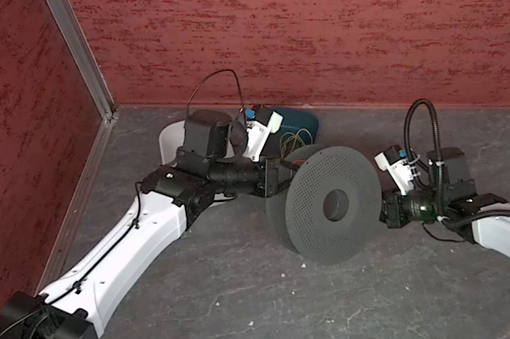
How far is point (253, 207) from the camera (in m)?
1.04
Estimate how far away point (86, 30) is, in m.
1.09
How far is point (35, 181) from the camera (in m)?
0.95
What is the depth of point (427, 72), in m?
1.17
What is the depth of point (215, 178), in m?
0.66
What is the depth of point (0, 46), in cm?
84.0
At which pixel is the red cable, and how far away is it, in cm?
(460, 290), 91.6 cm
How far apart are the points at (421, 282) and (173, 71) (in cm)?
80.9
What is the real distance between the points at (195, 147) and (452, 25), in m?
0.73
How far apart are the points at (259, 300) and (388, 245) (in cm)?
30.3
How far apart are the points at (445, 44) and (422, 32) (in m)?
0.08
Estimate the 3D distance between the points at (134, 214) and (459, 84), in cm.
94.8
